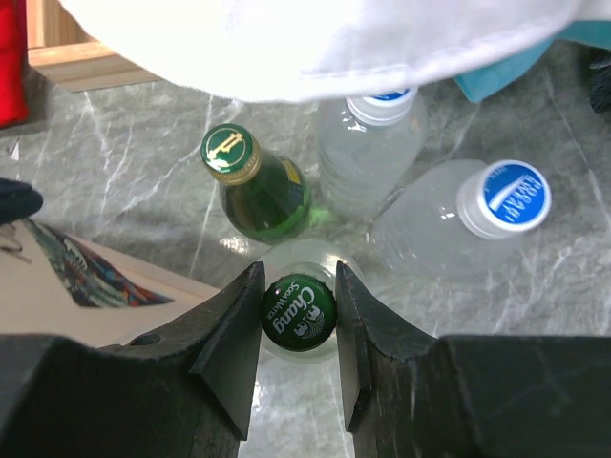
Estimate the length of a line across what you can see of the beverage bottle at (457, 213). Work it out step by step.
True size ~ 6.1 cm
Opposite edges: (421, 176), (504, 260)
Size in the image = sqrt((504 - 421)**2 + (260 - 176)**2) = 118 px
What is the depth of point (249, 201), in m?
0.221
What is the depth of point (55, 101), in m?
0.387
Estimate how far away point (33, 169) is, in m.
0.379
